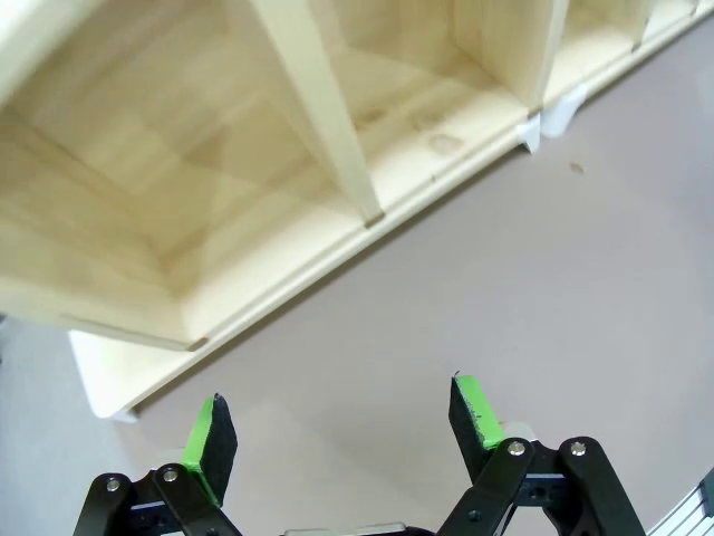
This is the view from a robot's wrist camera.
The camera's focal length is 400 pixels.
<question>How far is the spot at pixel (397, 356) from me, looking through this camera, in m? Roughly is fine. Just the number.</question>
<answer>0.36</answer>
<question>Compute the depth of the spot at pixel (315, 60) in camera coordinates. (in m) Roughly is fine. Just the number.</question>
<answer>0.17</answer>
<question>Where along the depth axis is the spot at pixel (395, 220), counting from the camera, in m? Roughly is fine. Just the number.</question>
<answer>0.34</answer>
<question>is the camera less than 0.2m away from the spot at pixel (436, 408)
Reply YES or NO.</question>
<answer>NO</answer>
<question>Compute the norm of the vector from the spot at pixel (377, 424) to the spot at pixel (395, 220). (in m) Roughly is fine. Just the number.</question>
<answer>0.18</answer>
